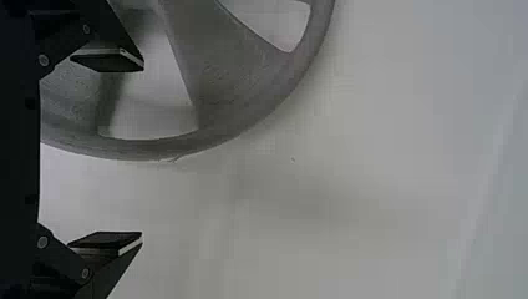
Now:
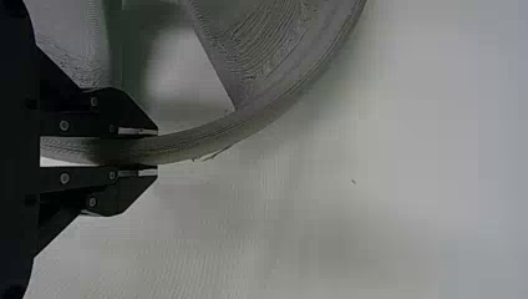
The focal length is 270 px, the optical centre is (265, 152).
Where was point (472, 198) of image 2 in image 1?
[386, 170]
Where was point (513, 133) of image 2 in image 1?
[421, 119]
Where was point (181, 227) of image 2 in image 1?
[153, 198]
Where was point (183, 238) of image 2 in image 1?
[156, 206]
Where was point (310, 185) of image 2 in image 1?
[258, 162]
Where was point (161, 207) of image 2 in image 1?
[136, 182]
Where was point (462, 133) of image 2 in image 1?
[382, 119]
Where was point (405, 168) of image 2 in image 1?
[335, 148]
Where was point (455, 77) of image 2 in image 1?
[379, 73]
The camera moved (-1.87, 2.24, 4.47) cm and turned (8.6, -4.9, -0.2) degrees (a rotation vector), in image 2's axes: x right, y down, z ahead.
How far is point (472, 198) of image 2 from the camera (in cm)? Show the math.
Match in image 1: (386, 170)
Lens distortion: small
With the camera's turn undone = (386, 170) rotated by (-8.6, 4.9, 0.2) degrees = (418, 214)
Parallax in x = 418 - 472 = -54 px
Pixels from centre = 418 - 265 = 153 px
Depth = (focal length × move right - pixels from centre × move ahead) / parallax = (270 × (-1.87) - 153 × 4.47) / (-54) = (-504.9 - 683.91) / (-54) = -1188.81 / (-54) = 22.0 cm
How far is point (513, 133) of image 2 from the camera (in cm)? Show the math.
Match in image 1: (421, 119)
Lens distortion: small
With the camera's turn undone = (421, 119) rotated by (-8.6, 4.9, 0.2) degrees = (452, 160)
Parallax in x = 452 - 513 = -61 px
Pixels from centre = 452 - 265 = 187 px
Depth = (focal length × move right - pixels from centre × move ahead) / parallax = (270 × (-1.87) - 187 × 4.47) / (-61) = (-504.9 - 835.89) / (-61) = -1340.79 / (-61) = 22.0 cm
